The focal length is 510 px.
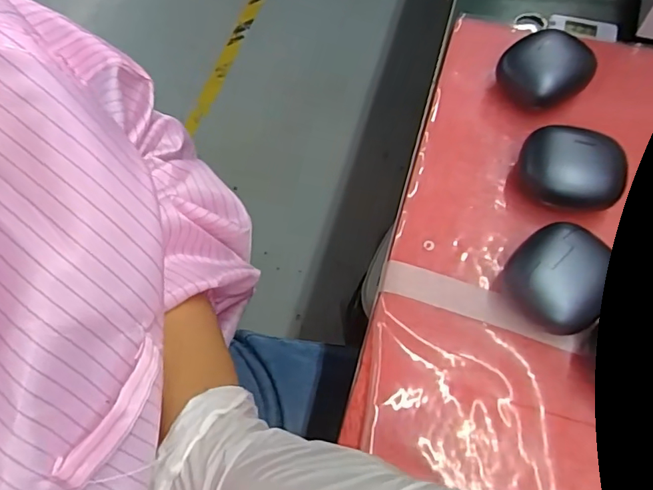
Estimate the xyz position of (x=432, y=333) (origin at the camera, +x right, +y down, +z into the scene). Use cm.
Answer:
(5.6, 4.7, 27.2)

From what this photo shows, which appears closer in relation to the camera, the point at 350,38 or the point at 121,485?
the point at 121,485

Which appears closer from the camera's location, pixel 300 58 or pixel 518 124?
pixel 518 124

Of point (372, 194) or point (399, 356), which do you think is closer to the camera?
point (399, 356)

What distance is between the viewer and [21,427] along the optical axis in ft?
0.441

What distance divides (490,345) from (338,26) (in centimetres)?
177.0

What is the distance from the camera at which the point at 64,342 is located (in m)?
0.139

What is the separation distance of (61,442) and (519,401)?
20.4 centimetres

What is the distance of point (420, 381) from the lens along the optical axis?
26.0 centimetres

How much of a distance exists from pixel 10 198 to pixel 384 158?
1148mm

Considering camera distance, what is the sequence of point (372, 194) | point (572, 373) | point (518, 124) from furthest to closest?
point (372, 194)
point (518, 124)
point (572, 373)

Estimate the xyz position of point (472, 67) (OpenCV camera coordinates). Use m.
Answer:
(0.101, -0.123, 0.355)

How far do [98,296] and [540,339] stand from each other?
0.217 meters

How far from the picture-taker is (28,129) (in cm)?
13.7

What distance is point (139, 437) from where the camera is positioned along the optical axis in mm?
158

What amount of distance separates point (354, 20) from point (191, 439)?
1845mm

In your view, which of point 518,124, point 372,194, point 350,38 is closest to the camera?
point 518,124

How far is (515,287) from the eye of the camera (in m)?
0.260

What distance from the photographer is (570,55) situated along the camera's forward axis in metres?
0.321

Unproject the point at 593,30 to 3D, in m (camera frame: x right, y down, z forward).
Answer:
(0.194, -0.156, 0.373)

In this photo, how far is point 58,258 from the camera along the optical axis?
0.140 meters

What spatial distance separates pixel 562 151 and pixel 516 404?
14.2 centimetres

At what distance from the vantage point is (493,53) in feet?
1.166
